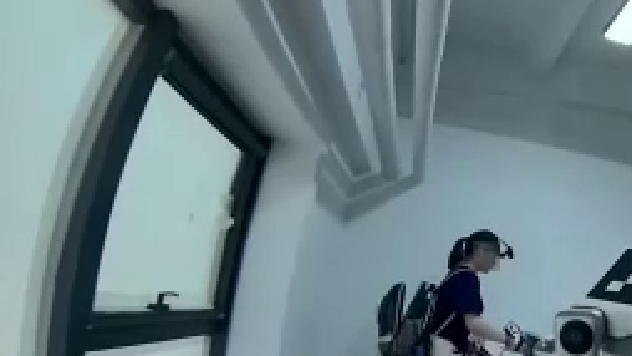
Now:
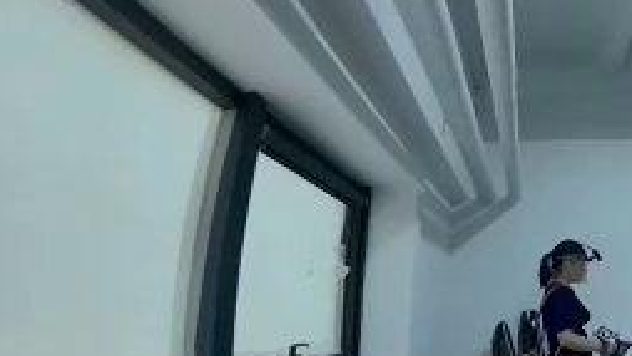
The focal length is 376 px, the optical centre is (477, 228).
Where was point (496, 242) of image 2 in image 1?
[393, 221]
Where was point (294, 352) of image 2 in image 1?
[162, 300]
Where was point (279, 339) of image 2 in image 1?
[148, 284]
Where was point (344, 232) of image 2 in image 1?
[235, 181]
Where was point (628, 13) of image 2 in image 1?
[565, 24]
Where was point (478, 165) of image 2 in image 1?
[388, 138]
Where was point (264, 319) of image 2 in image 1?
[135, 260]
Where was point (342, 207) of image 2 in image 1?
[237, 154]
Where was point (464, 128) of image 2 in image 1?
[380, 96]
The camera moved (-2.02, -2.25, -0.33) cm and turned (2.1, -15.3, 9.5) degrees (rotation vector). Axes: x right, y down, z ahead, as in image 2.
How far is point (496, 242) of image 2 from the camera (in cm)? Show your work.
In image 1: (393, 221)
Lens distortion: small
Without the rotation = (393, 221) rotated by (-2.1, 15.3, -9.5) degrees = (495, 240)
Parallax in y = 240 - 242 = -2 px, too small to triangulate
Depth ≈ 282.3 cm
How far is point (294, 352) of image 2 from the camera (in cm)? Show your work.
In image 1: (162, 300)
Lens distortion: too large to triangulate
Depth ≈ 136.0 cm
